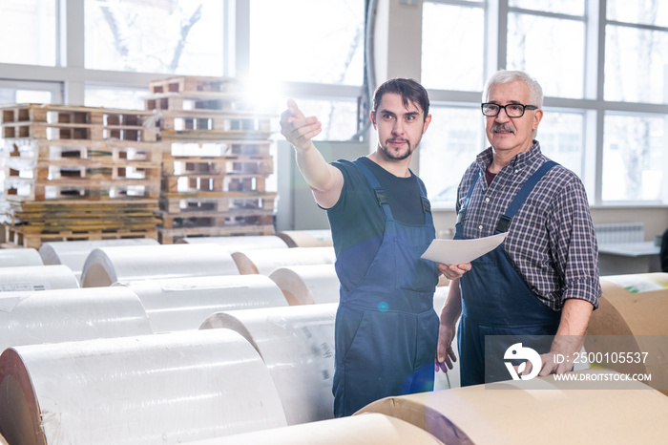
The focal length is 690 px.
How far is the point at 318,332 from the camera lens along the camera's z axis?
2779 mm

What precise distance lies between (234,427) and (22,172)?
4.82 meters

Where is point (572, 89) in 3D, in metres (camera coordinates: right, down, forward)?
(3.67, -2.05, 10.58)

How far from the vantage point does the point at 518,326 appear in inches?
99.8

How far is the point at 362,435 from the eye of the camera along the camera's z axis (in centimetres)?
166

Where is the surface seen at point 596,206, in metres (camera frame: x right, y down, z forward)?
(4.00, -0.24, 10.43)

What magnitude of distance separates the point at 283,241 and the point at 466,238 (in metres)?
3.31

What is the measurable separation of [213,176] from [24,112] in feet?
5.40

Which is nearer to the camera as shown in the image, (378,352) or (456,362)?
(378,352)

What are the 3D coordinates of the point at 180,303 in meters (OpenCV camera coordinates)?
(-0.74, 0.39, 3.32)

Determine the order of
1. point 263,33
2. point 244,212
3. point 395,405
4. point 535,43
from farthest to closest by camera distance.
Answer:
point 535,43 → point 263,33 → point 244,212 → point 395,405

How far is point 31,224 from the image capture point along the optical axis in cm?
555

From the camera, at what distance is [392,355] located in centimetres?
231

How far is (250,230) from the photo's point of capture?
632 cm

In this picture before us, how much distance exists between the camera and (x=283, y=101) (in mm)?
8281

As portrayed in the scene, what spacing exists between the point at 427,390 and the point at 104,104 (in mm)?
5955

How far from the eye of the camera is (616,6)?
10734 mm

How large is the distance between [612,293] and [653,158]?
29.3 feet

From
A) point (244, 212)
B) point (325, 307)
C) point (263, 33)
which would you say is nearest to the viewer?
point (325, 307)

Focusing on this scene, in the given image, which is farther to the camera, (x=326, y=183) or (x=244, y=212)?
(x=244, y=212)

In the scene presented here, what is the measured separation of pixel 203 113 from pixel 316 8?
328cm

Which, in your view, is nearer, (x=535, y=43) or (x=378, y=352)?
(x=378, y=352)

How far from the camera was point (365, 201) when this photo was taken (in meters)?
2.31
